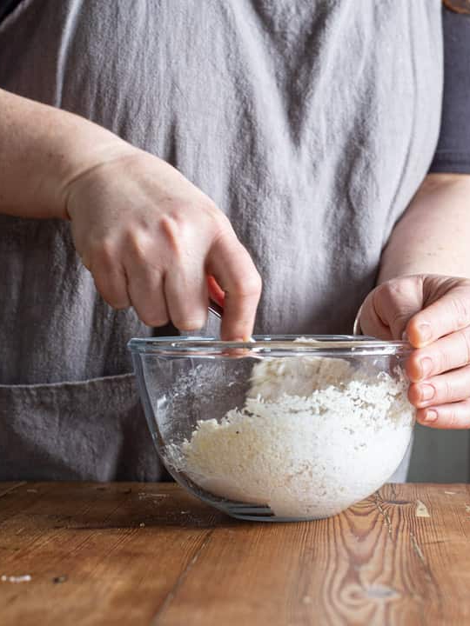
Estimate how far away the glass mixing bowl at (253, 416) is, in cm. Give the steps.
Edges: (149, 430), (413, 427)
Real size ≈ 17.8 cm
Size in the image = √((413 - 149)² + (430 - 427)²) = 264 px
Focal length ≈ 870 px
Distance from the camera = focal length × real size / size in the image = 870 × 17.8 / 264 = 58.7 cm
